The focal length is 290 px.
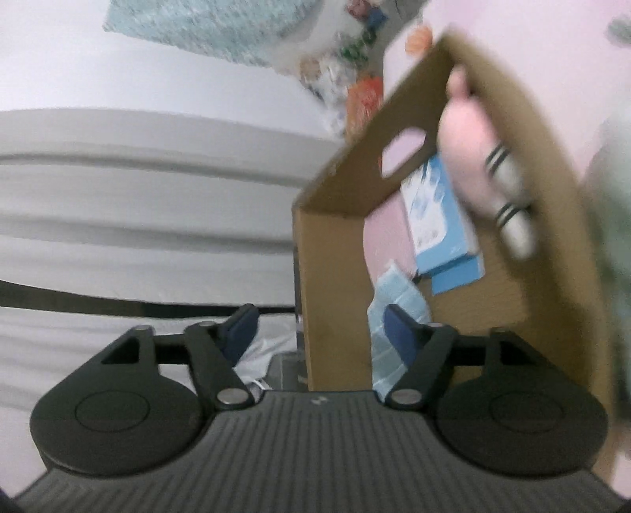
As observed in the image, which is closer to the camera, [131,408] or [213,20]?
[131,408]

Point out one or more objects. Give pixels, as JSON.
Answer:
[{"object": "plush", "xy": [469, 158]}]

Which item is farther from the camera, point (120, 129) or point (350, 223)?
point (120, 129)

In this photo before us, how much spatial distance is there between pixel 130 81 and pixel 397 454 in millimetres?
1876

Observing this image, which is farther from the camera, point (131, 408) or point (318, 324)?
point (318, 324)

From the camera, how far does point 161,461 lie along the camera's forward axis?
0.04 metres

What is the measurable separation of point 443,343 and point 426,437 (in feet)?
0.13

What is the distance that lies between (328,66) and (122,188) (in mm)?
1428

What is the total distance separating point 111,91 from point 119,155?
399mm

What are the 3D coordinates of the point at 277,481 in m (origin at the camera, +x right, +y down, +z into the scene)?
(-0.008, 0.039, 0.039)

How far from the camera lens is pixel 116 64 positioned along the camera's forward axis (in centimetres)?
111.5

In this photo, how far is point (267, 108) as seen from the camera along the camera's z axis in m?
1.51

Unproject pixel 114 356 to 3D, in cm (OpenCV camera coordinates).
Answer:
(-6.1, 3.0, 6.7)

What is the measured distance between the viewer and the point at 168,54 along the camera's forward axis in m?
1.27

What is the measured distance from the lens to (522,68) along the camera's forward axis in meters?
0.20

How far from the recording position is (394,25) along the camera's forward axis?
1.16m

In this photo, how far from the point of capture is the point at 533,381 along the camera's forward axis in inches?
2.11

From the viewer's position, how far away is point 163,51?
1.25 meters
